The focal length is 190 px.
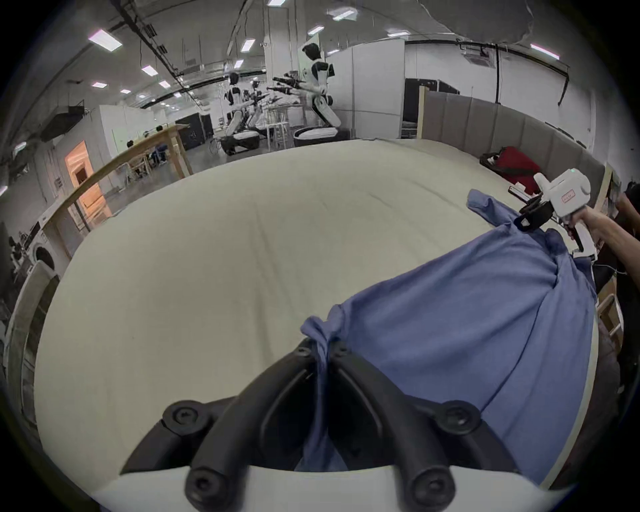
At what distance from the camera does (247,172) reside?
50.8 cm

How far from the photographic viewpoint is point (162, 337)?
0.477 ft

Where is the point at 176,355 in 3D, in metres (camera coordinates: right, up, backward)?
(-0.140, -0.097, -0.132)

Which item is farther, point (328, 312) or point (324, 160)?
point (324, 160)

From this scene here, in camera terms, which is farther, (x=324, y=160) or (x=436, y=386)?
(x=324, y=160)

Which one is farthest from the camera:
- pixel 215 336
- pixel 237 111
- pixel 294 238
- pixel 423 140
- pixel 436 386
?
pixel 237 111

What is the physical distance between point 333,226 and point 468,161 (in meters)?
0.864

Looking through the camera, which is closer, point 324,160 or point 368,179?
point 368,179

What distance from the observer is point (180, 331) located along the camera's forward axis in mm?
153

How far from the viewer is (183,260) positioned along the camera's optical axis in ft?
0.763

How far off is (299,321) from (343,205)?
216 millimetres

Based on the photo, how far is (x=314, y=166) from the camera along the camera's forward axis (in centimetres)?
49.7

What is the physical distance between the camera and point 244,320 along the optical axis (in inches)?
6.48

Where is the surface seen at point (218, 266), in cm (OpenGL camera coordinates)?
(-13.0, -1.3, -22.0)

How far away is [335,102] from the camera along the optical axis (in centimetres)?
280.9

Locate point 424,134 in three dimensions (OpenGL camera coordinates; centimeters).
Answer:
(67.2, 78.6, -93.3)

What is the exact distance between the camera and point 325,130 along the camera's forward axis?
6.548 ft

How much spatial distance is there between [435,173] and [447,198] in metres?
0.183

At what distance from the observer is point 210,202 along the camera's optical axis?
373 millimetres

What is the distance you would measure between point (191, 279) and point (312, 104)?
2.526 m

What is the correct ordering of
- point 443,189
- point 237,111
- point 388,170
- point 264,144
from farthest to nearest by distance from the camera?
point 264,144
point 237,111
point 388,170
point 443,189

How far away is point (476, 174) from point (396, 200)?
1.640 feet

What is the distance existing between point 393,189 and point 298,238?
0.243 metres
